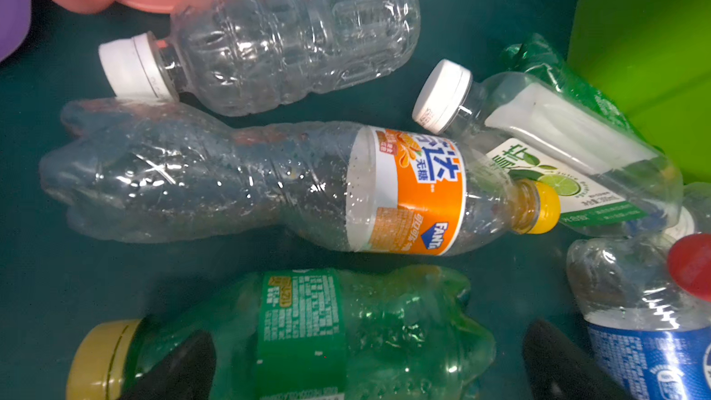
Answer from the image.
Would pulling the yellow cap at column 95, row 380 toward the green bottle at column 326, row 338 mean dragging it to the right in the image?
Yes
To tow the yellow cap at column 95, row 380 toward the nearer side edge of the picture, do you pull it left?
Yes
